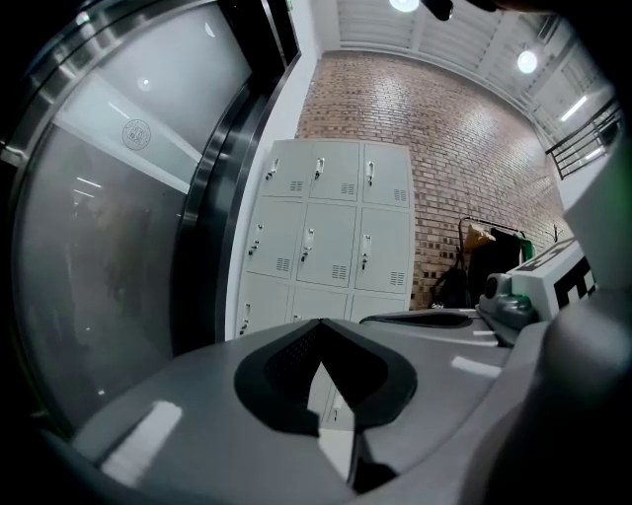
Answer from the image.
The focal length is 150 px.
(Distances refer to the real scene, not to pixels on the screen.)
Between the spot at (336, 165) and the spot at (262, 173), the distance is 46 cm.
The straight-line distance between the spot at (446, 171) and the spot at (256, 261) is 185 cm.
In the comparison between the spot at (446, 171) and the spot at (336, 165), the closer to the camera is the spot at (336, 165).
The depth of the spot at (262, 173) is 85 cm.
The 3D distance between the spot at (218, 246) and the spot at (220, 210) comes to 18 cm.
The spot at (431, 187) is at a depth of 109 cm.
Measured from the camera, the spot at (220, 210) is 65 cm away.
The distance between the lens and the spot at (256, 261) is 77 cm.
